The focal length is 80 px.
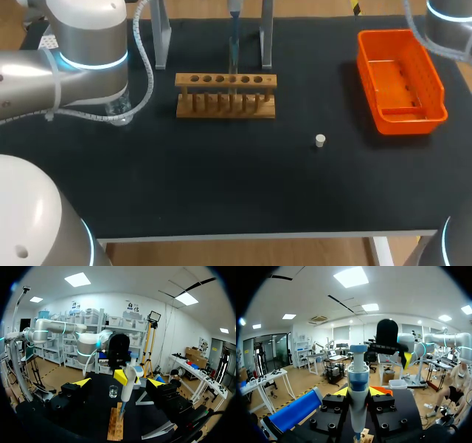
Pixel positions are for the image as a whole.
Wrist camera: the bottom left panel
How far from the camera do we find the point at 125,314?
7.163 feet

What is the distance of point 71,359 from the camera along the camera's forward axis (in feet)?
6.791

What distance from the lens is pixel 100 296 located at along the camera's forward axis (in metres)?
2.047

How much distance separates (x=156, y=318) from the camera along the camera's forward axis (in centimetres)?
152.7

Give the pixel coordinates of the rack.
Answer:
[115, 428]

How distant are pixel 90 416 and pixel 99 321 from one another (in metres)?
1.847

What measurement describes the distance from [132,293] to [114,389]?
2.642m

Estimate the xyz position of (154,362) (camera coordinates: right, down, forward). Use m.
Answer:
(1.232, 0.362, 2.527)

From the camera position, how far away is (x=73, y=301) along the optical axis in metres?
2.060

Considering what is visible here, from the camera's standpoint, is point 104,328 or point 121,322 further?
point 104,328

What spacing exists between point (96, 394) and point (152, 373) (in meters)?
2.167

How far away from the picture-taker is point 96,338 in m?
0.368

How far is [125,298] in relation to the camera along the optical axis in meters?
2.067

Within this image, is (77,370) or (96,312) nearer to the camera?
(96,312)

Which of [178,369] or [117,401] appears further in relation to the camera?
[178,369]

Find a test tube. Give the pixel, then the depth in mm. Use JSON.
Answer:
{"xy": [121, 413], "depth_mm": 230}

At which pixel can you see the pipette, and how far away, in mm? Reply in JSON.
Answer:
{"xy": [128, 385], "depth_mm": 173}

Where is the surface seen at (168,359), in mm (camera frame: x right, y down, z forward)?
(1822, 289, 2496)

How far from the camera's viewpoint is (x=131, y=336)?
1765 mm

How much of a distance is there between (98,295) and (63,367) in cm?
269.4
